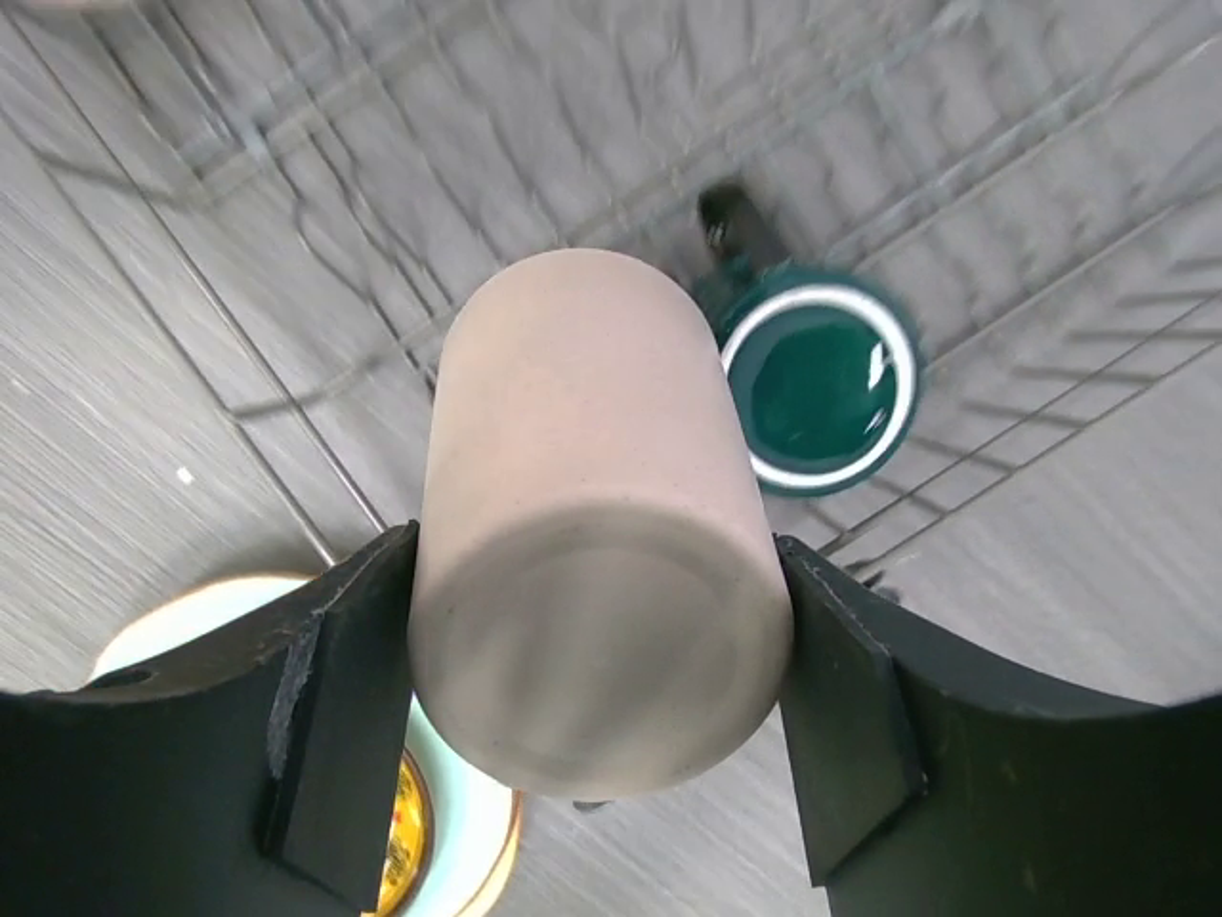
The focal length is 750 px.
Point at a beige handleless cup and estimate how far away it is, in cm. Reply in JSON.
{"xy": [573, 442], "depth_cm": 11.4}
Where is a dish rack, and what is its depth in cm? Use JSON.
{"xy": [573, 115], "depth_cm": 32.8}
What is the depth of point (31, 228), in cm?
32.5
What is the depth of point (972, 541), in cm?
36.8
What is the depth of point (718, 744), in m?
0.121
